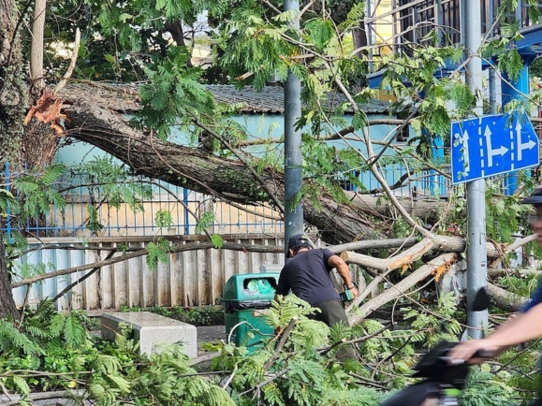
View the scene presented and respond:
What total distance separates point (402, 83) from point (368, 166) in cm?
89

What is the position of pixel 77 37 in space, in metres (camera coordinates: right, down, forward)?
(-2.49, -2.13, 22.26)

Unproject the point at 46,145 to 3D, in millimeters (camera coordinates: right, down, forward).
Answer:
(-3059, -784, 23558)

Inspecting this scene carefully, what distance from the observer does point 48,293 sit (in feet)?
85.8

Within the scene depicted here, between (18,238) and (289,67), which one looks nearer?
(289,67)

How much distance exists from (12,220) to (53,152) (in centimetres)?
425

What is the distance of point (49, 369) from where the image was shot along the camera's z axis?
14944 millimetres

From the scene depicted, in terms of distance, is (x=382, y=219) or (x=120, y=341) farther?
(x=382, y=219)

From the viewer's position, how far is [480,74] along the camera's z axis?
15126 mm

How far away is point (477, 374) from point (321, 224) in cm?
937

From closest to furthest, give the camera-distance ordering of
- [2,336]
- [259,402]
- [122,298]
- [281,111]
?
[259,402] → [2,336] → [122,298] → [281,111]

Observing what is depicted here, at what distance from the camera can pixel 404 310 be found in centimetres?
1489

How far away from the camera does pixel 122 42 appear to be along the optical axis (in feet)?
60.3

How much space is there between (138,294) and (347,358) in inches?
621

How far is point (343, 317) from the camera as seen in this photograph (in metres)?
15.5

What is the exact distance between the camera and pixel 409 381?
12.3m

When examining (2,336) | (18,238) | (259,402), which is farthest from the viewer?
(18,238)

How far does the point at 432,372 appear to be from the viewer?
20.3 ft

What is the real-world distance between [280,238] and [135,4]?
11617mm

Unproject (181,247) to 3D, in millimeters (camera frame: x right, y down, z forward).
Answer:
(-1051, 520, 20238)

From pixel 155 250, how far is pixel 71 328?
3714 millimetres

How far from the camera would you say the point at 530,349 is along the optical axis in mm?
12142

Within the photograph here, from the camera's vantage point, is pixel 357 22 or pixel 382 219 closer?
pixel 357 22
